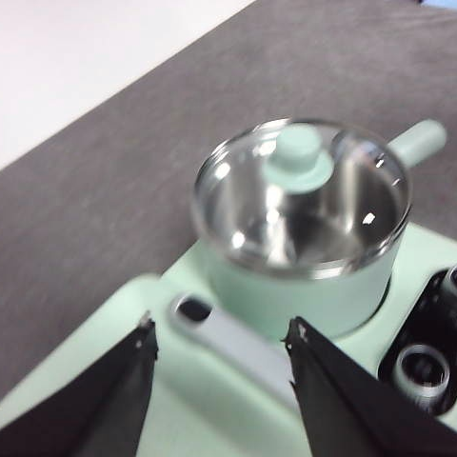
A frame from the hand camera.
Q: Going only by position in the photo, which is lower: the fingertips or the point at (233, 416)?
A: the point at (233, 416)
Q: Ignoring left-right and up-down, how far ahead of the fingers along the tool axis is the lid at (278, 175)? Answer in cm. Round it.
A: 18 cm
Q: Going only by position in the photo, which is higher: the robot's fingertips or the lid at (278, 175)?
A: the lid at (278, 175)
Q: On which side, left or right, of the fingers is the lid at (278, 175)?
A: right
